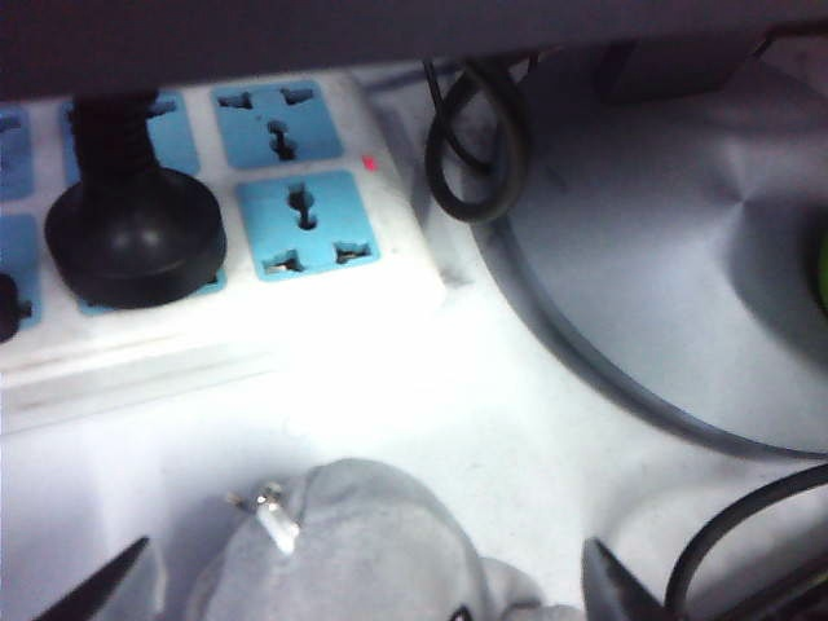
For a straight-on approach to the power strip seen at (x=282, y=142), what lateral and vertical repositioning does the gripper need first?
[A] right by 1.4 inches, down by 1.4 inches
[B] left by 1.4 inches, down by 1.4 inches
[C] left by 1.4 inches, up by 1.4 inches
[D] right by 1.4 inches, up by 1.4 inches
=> [C] left by 1.4 inches, up by 1.4 inches
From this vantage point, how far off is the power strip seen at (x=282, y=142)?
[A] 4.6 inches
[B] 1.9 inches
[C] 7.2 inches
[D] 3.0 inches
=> [C] 7.2 inches
